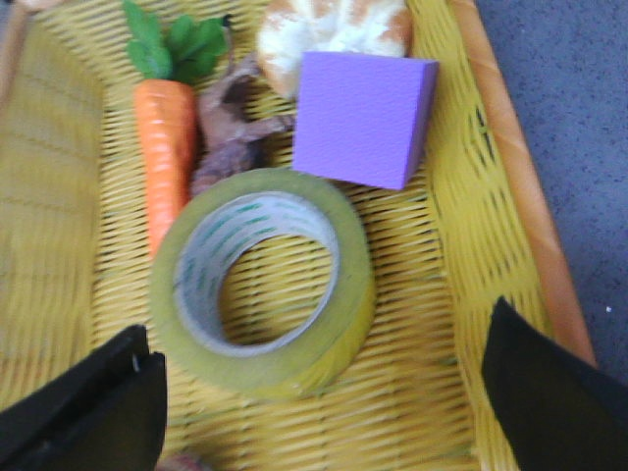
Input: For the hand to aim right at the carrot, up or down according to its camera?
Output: up
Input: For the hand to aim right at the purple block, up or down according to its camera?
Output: up
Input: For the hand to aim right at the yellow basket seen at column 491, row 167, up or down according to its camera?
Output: up
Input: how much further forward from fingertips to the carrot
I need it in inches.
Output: 8 inches
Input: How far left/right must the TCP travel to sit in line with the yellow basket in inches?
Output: right by 3 inches
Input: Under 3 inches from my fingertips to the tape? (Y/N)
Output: N
